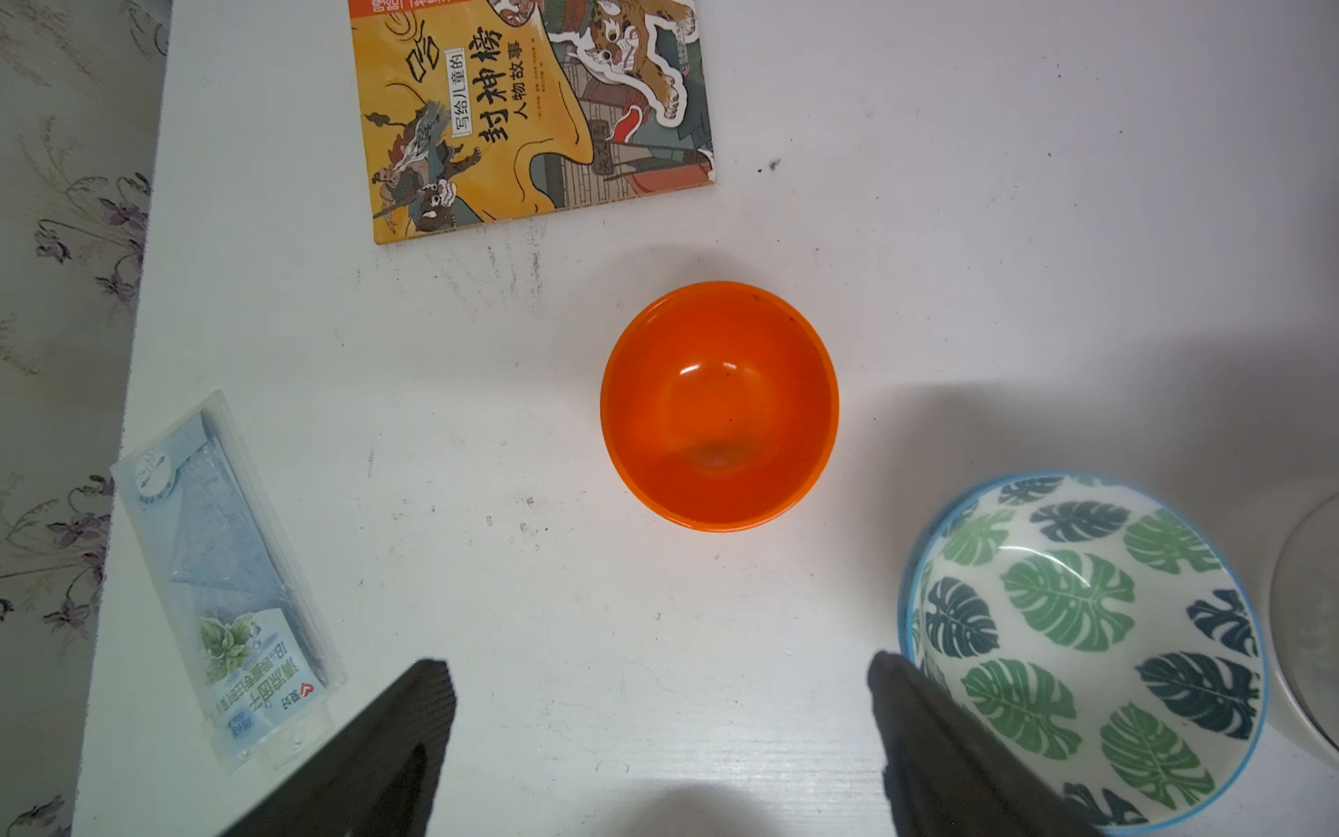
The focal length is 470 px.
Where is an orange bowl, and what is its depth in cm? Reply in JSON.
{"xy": [720, 406], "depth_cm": 26.6}
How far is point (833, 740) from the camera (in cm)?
24.6
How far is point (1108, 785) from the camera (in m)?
0.181
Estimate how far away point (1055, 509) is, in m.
0.208
